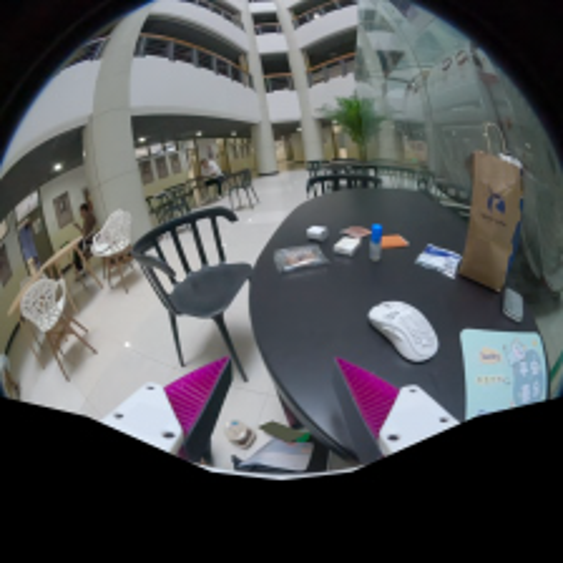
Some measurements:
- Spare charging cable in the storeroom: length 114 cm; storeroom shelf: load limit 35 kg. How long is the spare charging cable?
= 114 cm
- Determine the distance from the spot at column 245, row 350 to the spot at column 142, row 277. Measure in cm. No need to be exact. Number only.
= 194
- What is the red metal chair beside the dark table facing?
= The chair beside the table is black, not red.
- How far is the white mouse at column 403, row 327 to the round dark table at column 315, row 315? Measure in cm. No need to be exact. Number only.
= 14
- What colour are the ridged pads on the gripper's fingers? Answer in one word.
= Magenta
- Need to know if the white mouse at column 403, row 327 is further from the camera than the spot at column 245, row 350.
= no
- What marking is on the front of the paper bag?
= It has a dark blue logo with some small lettering beneath it.
